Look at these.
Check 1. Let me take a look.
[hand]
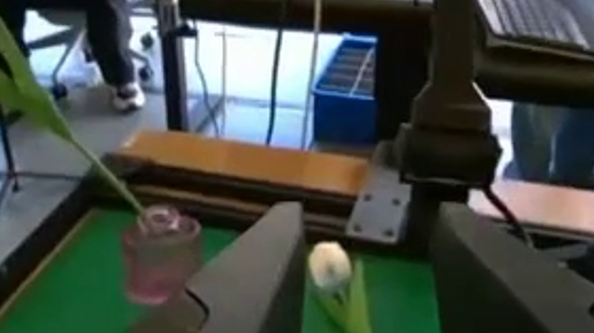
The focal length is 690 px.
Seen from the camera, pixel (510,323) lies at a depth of 8 centimetres.
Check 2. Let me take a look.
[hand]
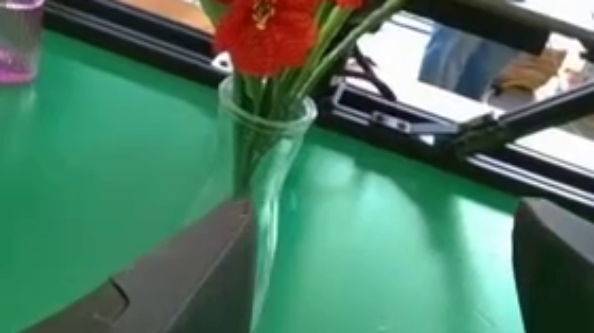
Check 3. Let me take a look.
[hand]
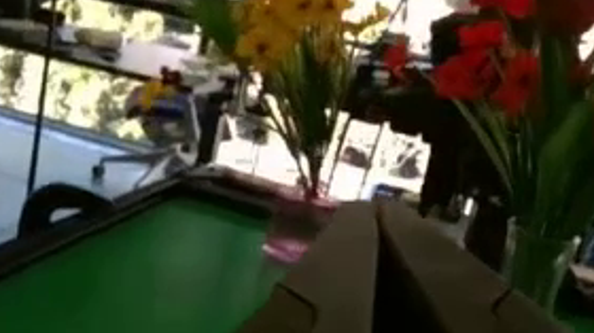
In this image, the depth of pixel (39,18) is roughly 240 centimetres.
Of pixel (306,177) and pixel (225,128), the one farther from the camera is pixel (225,128).
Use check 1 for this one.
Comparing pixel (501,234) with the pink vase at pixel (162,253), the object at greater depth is the pink vase at pixel (162,253).
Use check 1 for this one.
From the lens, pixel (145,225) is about 60 centimetres away.
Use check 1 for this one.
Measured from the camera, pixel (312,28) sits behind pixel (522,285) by 86 centimetres.
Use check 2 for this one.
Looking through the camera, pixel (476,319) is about 45 centimetres away.
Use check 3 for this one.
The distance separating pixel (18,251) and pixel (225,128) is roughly 165 centimetres.
